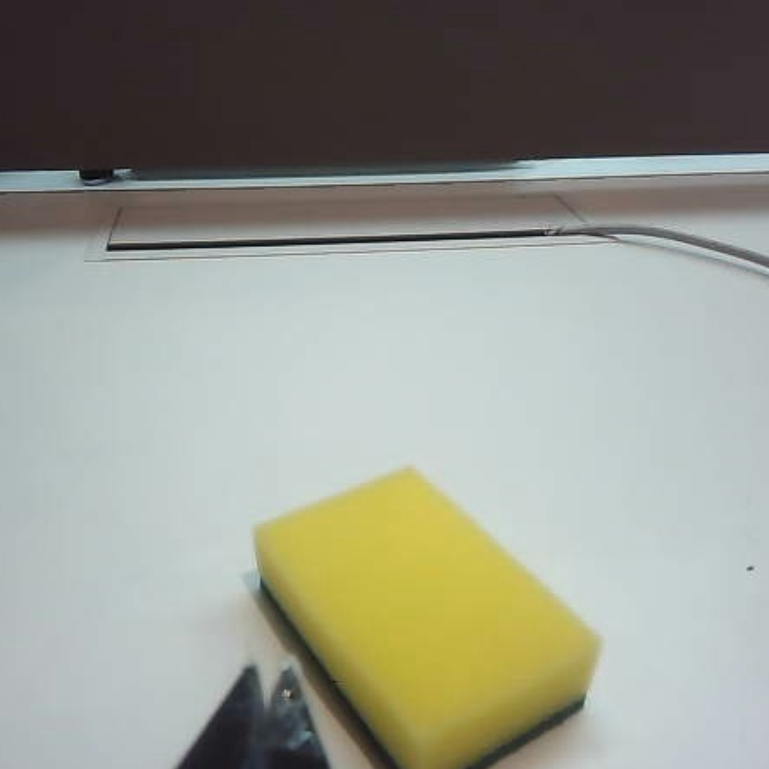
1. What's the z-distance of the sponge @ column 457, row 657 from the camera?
About 23.8 cm
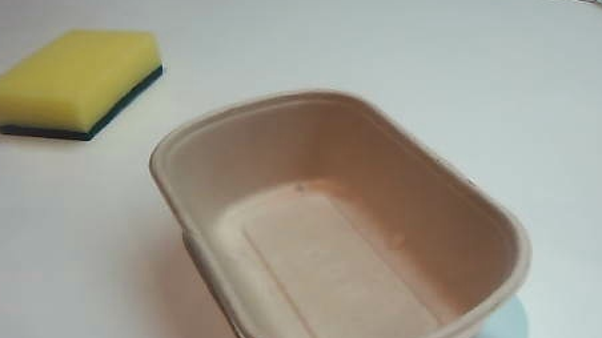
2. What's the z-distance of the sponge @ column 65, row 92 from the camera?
About 38.0 cm
